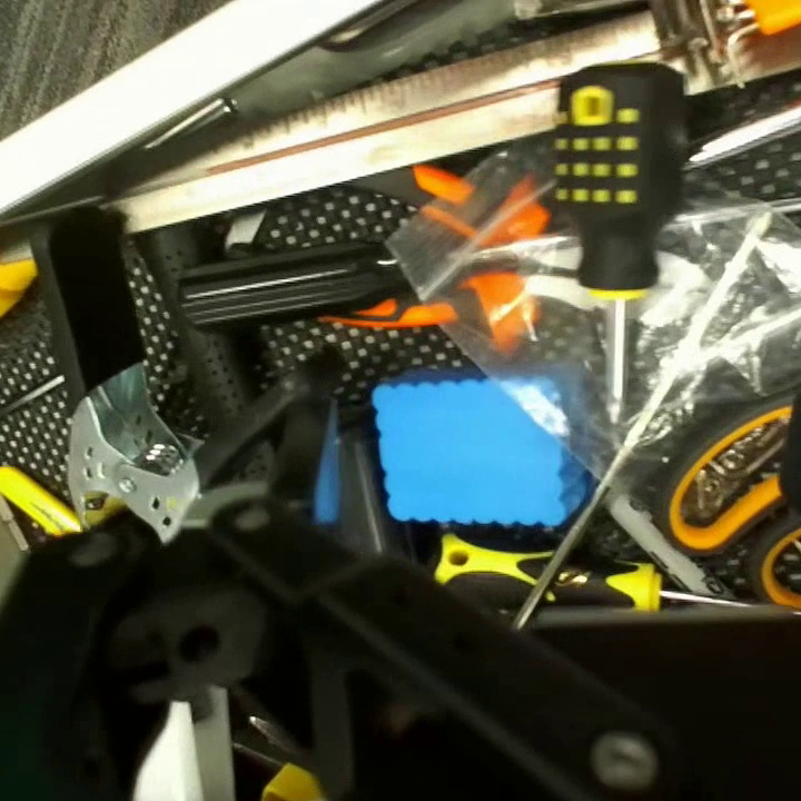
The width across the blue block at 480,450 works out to six centimetres.
